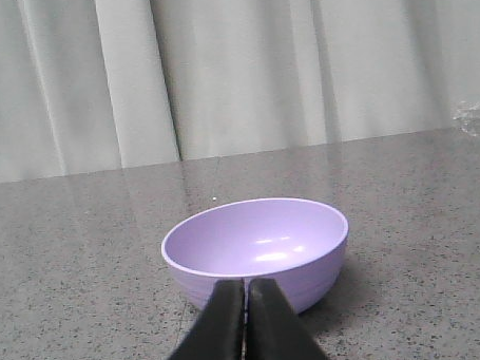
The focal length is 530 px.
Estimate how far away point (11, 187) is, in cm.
81.2
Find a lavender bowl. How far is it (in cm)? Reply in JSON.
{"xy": [288, 241], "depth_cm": 41.9}
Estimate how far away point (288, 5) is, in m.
0.783
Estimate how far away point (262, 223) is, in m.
0.427
